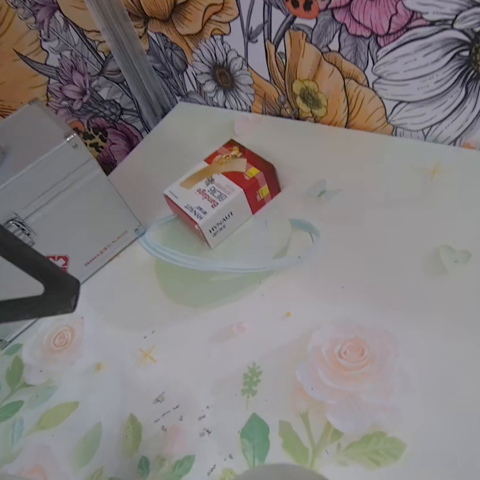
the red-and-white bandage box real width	5 inches
